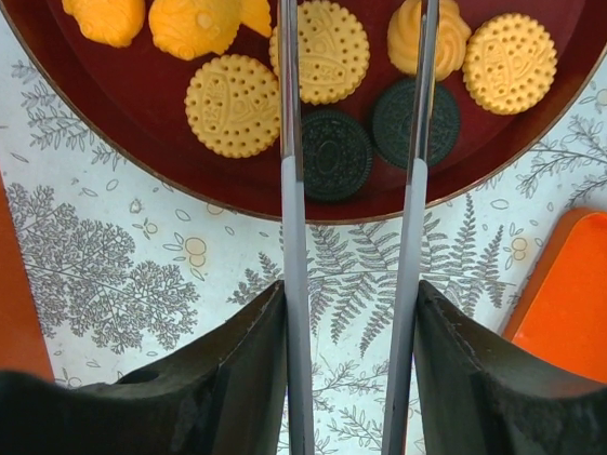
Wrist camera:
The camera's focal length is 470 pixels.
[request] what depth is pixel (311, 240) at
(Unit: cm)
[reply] 25.9 cm
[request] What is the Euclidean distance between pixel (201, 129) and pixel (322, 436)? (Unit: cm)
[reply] 19.0 cm
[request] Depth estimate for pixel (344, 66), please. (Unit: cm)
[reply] 22.6 cm
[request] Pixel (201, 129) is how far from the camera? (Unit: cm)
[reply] 23.3 cm
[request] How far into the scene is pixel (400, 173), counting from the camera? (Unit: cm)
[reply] 24.1 cm
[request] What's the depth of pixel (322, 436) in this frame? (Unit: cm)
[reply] 28.1 cm
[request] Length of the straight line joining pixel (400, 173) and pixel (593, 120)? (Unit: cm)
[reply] 11.5 cm
